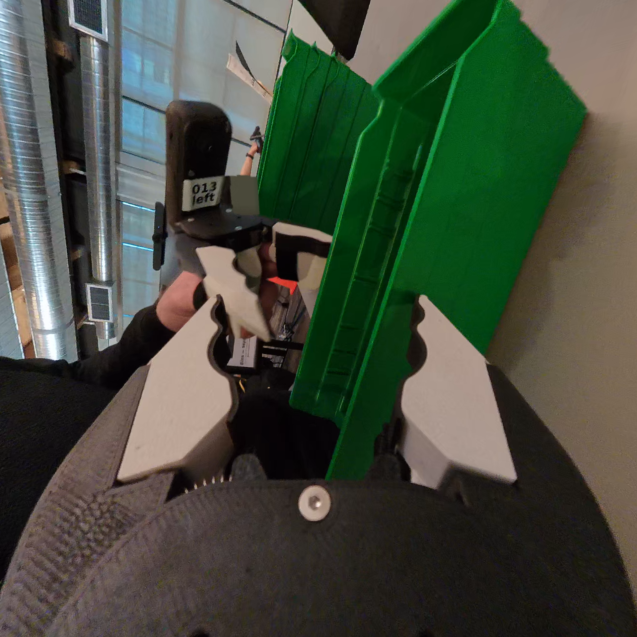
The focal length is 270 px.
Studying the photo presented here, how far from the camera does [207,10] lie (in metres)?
3.656

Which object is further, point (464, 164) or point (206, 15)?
point (206, 15)

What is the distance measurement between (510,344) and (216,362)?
0.184 metres

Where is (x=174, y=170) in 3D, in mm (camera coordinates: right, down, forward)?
(-112, -115, 207)

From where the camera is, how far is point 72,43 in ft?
10.446

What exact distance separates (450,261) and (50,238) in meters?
3.955

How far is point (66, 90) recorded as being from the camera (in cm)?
342.2

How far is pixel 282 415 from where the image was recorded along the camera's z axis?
0.351m

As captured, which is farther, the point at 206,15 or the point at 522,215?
the point at 206,15

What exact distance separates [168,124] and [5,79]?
345.7 centimetres

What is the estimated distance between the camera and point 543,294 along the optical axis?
16.5cm

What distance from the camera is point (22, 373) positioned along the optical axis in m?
0.277

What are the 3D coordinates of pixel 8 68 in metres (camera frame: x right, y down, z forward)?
(-2.391, -1.927, 2.063)

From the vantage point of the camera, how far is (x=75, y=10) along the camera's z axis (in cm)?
279.9

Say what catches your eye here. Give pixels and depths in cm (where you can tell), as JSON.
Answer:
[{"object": "orange cone", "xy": [285, 283]}, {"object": "beige table", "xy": [568, 379], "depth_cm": 14.6}]

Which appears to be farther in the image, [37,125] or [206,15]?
[206,15]

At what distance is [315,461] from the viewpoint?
302mm

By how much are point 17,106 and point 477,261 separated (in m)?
3.672
